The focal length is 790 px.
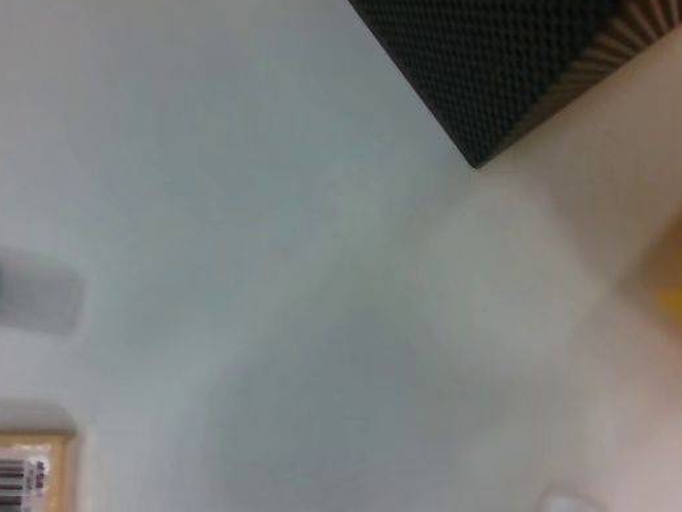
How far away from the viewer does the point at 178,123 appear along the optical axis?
7.95 inches

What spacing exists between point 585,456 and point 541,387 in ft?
0.062

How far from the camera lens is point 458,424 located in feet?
0.637

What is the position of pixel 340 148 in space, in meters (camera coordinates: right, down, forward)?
(0.000, -0.027, 0.202)

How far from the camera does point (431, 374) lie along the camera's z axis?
0.195 meters

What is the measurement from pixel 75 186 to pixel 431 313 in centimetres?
9.4

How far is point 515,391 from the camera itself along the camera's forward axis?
0.195 m

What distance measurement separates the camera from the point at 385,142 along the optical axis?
0.202 metres

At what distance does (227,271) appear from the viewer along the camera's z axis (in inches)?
7.78

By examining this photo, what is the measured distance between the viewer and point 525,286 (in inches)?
7.82

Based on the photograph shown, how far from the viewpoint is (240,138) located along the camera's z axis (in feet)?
0.662

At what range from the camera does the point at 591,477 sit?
19.3 centimetres

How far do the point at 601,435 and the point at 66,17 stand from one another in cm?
16.9

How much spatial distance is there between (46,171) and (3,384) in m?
0.054

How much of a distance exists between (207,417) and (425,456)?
54 mm

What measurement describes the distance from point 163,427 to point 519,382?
0.087 meters

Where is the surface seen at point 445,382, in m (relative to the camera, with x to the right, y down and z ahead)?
(0.026, 0.031, 0.195)

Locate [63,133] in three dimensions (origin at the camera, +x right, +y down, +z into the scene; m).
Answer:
(-0.070, -0.031, 0.201)
